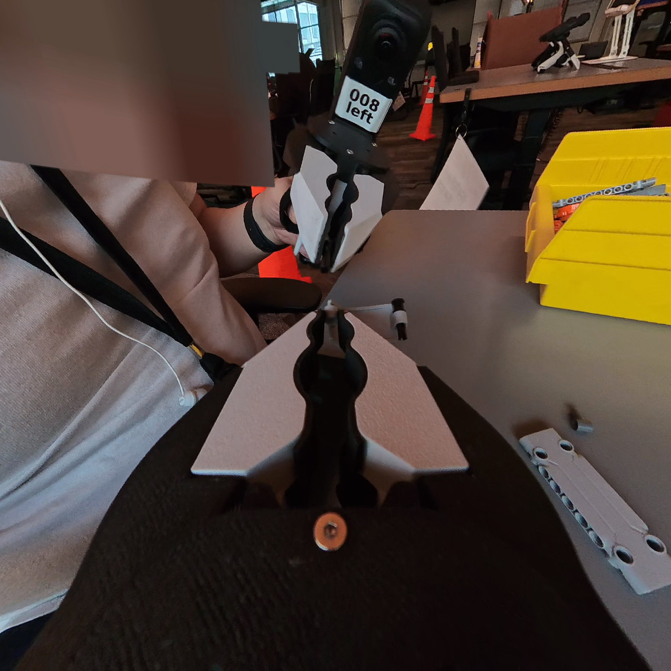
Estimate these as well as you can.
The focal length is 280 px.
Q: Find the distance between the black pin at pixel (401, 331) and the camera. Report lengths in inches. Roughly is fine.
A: 7 in
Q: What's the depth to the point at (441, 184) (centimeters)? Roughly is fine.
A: 134 cm
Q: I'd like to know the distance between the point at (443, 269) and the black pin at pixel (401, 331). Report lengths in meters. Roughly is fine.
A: 0.20 m
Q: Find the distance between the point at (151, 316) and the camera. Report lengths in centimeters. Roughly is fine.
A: 21 cm
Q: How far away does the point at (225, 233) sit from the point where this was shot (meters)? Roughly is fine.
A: 0.35 m
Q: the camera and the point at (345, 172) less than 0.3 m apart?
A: yes
